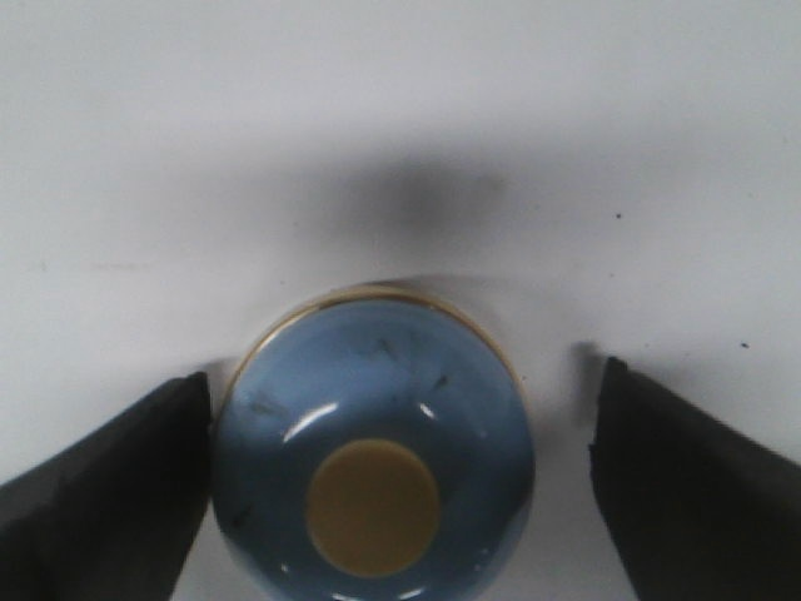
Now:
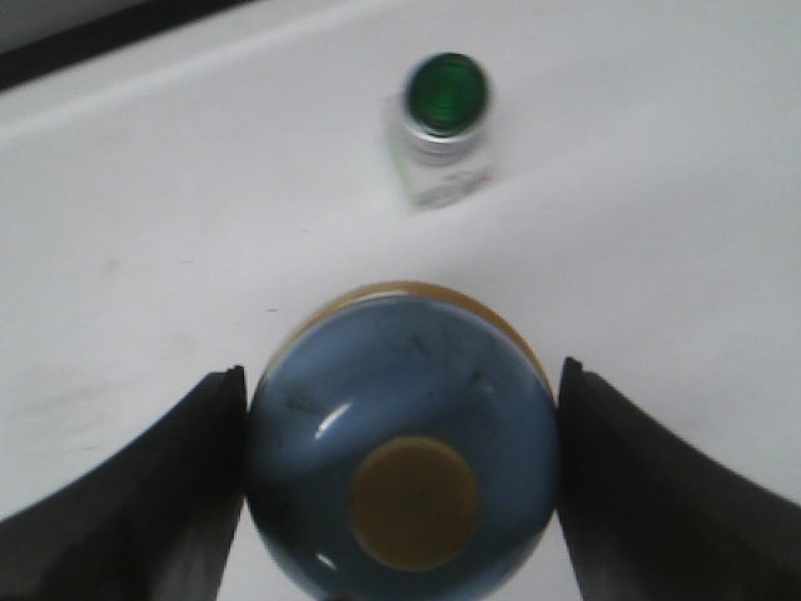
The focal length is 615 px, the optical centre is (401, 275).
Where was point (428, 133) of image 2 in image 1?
out of view
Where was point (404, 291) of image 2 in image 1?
moved
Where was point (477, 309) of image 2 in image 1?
moved
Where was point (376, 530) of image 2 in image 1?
moved
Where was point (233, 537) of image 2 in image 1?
on the gripper
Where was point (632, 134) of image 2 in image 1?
out of view
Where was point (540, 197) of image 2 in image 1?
out of view
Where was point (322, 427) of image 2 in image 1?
moved
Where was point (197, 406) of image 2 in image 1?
on the gripper
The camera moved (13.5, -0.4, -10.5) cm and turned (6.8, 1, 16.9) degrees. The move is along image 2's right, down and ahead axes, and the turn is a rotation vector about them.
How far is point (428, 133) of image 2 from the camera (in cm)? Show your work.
Match in image 1: out of view, so can't triangulate
Depth ≈ 16.9 cm
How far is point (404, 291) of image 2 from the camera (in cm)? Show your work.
Match in image 1: it moved, so can't triangulate
Depth ≈ 11.7 cm
